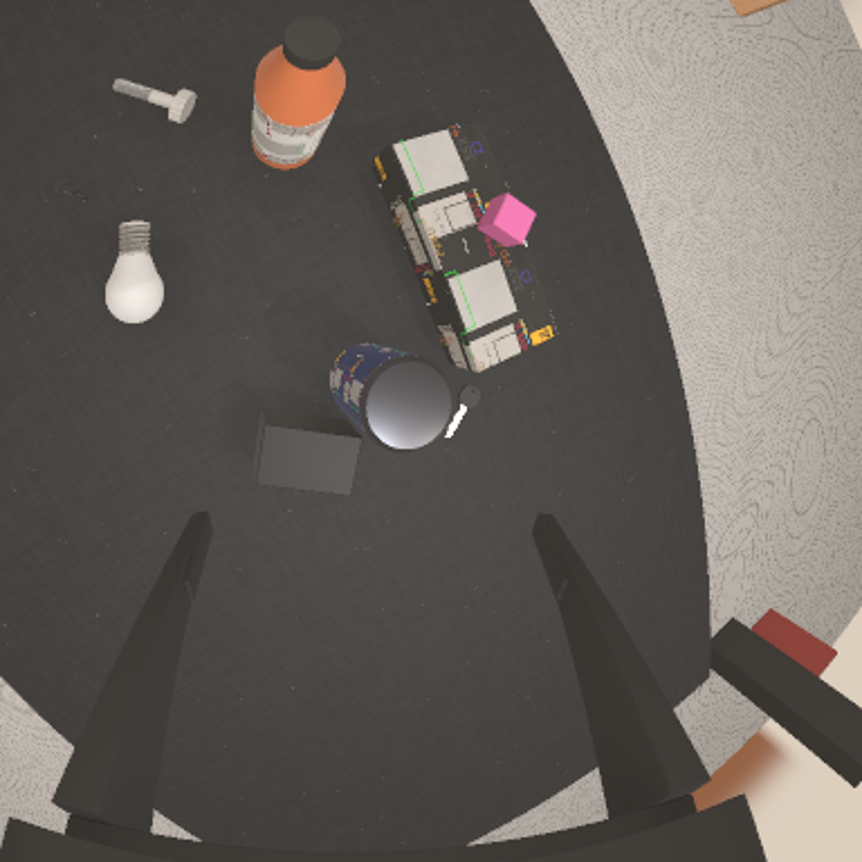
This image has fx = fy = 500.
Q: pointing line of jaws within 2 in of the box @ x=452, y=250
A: No.
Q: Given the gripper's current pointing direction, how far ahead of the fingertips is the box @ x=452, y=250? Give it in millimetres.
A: 262 mm more.
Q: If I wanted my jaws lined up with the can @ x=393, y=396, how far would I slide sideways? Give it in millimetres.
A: Looks like 19 mm right.
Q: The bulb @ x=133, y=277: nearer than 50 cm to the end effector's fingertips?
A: Yes.
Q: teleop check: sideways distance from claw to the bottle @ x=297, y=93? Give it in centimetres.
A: 3.8 cm left to line up with the bottle @ x=297, y=93.
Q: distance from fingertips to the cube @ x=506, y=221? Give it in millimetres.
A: About 277 mm straight-line.
